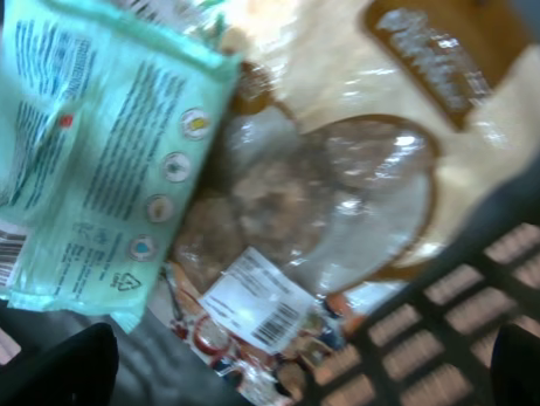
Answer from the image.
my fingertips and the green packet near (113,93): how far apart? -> I'd put it at 110 millimetres.
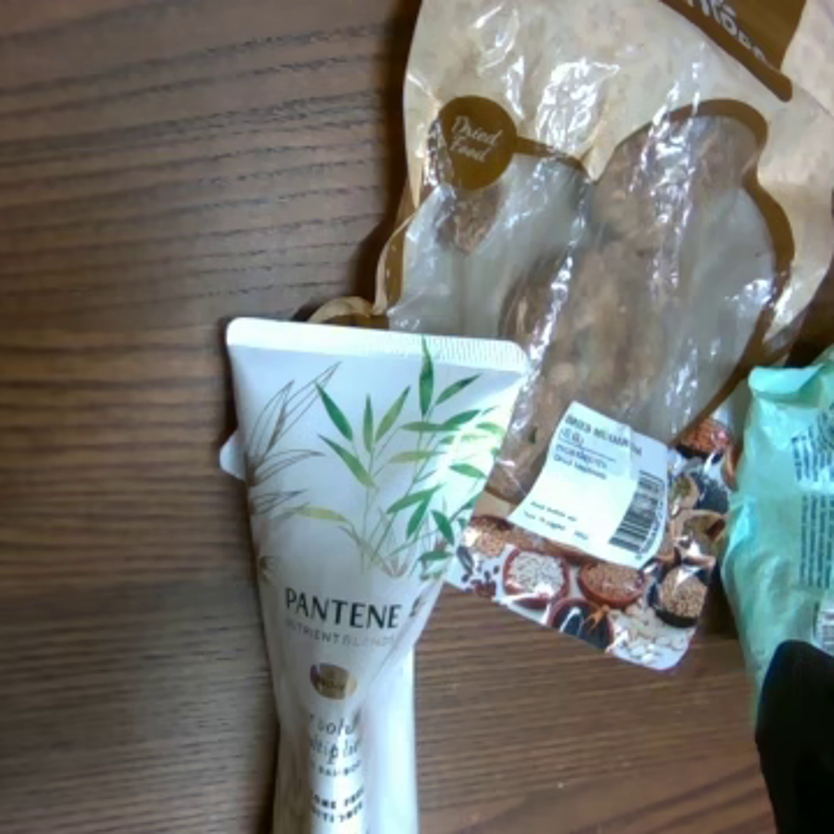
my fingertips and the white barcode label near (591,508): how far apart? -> I'd put it at 141 millimetres.
